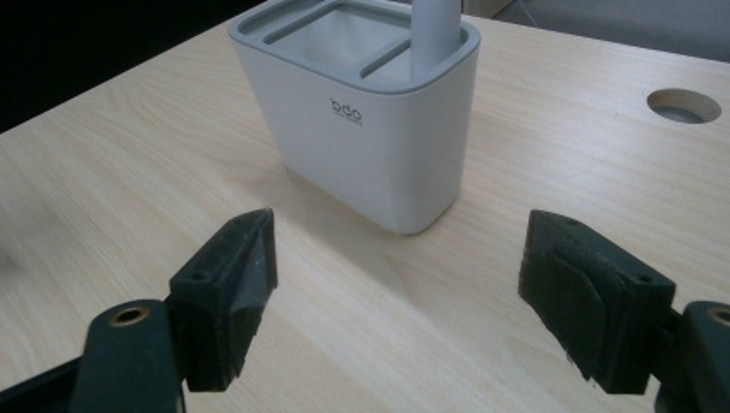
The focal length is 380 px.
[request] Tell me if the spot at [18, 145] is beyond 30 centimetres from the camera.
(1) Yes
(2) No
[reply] (1)
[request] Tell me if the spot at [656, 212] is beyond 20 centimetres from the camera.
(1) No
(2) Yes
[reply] (2)
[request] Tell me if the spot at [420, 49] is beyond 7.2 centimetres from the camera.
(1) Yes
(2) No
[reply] (1)
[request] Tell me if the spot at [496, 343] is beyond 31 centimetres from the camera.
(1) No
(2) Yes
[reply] (1)
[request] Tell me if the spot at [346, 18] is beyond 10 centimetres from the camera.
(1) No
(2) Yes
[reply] (2)
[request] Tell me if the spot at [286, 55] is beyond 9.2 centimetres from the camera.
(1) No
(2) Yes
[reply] (2)
